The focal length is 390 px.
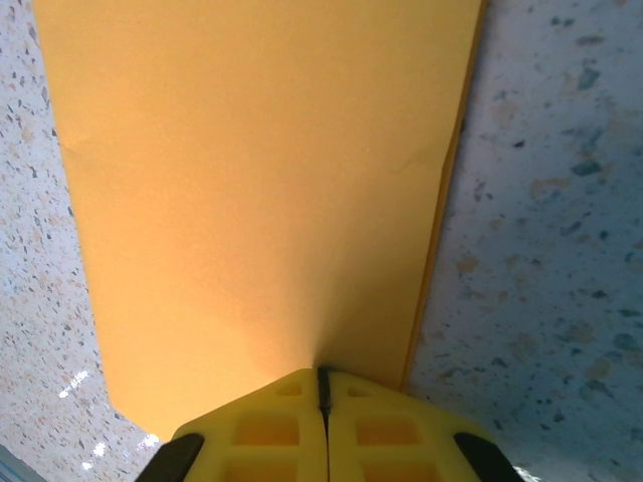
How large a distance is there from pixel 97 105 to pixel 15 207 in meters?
0.064

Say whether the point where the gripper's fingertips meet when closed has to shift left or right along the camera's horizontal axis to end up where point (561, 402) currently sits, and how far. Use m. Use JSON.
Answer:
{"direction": "right", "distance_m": 0.040}

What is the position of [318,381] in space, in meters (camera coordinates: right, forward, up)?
(-0.001, 0.083, -0.029)

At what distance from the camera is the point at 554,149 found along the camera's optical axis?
0.055 m

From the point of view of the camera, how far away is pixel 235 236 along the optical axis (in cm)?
8.8

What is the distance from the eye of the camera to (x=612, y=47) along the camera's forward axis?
48 mm

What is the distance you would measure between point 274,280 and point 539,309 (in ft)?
0.170

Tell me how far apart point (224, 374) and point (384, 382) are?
0.048 metres

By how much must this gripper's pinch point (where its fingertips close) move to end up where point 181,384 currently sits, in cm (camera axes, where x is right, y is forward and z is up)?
(-4.5, 2.7, -0.8)

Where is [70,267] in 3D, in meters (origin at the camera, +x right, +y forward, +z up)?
(-0.083, 0.128, -0.007)

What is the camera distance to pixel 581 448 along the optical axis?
0.226 feet

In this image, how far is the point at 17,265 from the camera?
0.145 metres

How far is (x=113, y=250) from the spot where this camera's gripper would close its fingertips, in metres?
0.073

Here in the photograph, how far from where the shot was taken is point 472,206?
63mm

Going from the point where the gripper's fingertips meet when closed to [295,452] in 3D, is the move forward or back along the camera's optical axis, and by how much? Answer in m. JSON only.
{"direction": "back", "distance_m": 0.034}

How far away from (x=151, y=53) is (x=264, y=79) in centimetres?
2.9

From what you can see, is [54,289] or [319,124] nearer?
[319,124]

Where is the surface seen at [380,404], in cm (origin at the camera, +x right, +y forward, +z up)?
(1.1, 7.3, -3.0)

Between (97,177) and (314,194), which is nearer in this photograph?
(314,194)

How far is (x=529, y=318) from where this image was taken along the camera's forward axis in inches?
2.56

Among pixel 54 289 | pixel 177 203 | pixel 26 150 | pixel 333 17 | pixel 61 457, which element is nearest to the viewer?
pixel 333 17

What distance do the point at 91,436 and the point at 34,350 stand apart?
45 mm

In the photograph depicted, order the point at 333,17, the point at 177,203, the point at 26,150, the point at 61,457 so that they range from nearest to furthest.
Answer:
1. the point at 333,17
2. the point at 177,203
3. the point at 26,150
4. the point at 61,457

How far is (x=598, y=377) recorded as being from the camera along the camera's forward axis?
0.208 ft

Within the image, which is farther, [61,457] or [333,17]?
[61,457]

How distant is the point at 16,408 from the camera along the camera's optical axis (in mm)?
204

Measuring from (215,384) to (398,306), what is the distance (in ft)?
0.212
